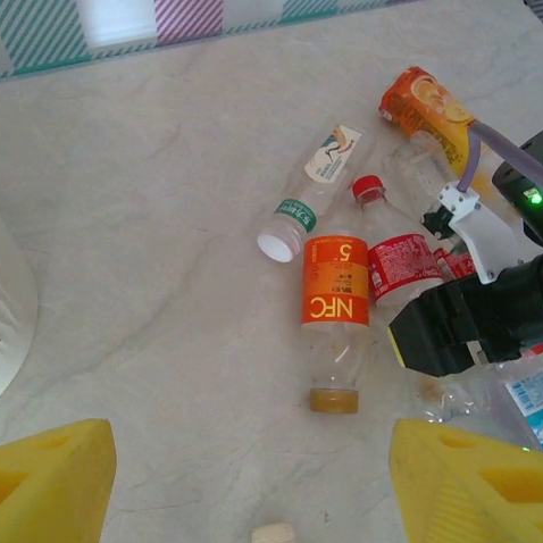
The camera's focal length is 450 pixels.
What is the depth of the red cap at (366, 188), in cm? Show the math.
Physical size ≈ 3.1 cm
Opposite edges: (353, 195), (381, 182)
Size in pixels = sqrt((381 - 353)^2 + (195 - 182)^2) = 31 px
Distance = focal length * physical size / size in pixels = 450 * 3.1 / 31 = 45.0 cm
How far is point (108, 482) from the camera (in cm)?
9.0
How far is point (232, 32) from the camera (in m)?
0.594
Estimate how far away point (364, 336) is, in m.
0.412
